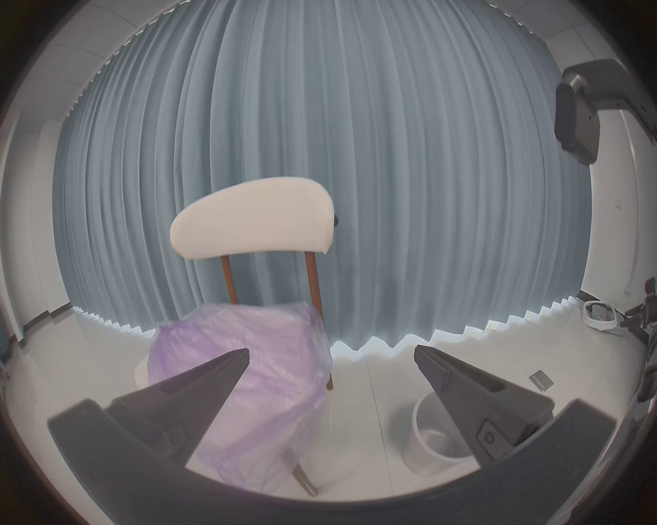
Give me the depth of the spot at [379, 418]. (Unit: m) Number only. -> 0.52
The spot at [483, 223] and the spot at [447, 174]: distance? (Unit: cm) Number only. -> 29
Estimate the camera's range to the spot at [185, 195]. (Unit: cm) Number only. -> 61
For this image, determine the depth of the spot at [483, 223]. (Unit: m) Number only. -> 0.64
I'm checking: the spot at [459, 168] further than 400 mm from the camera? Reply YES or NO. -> YES
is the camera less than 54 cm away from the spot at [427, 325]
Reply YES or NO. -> NO
